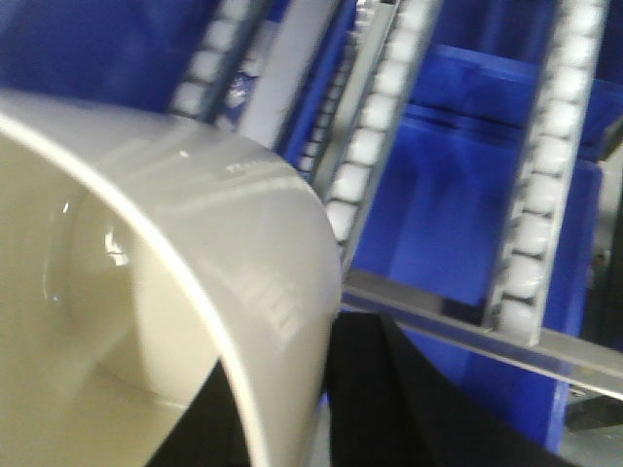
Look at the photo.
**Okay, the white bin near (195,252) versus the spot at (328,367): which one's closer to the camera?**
That would be the white bin near (195,252).

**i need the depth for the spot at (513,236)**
It's roughly 38.7 cm from the lens.

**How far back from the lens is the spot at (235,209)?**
8.7 cm.

